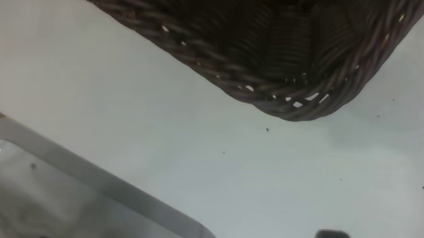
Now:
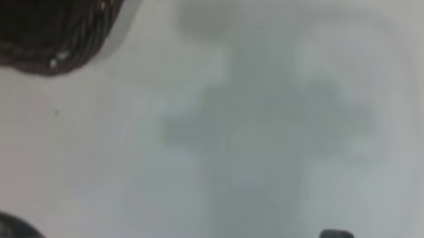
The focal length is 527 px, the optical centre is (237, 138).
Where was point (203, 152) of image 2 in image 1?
[421, 207]
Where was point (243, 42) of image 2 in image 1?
out of view
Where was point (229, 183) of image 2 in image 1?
out of view
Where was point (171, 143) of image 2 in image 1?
[385, 189]
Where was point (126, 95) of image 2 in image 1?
[346, 126]
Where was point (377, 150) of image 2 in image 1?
out of view
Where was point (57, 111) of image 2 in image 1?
[269, 129]
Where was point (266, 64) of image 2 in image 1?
out of view
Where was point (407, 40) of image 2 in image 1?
out of view
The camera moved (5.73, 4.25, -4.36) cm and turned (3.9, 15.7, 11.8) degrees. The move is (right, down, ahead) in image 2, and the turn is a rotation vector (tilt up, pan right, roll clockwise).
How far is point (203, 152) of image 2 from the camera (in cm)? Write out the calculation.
In image 1: (421, 207)
Lens distortion: small
Without the rotation = (421, 207) rotated by (-3.9, -15.7, -11.8) degrees = (285, 216)
Disparity in x = 285 − 203 = 82 px
Pixels from centre = 285 − 237 = 48 px
Depth = (focal length × move right − pixels from centre × move ahead) ÷ disparity = (527 × 5.73 − 48 × (-4.36)) ÷ 82 = (3019.71 − (-209.28)) ÷ 82 = 3228.99 ÷ 82 = 39.4 cm
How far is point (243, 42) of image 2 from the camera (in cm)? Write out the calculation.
In image 1: out of view, so can't triangulate
Depth ≈ 39.0 cm
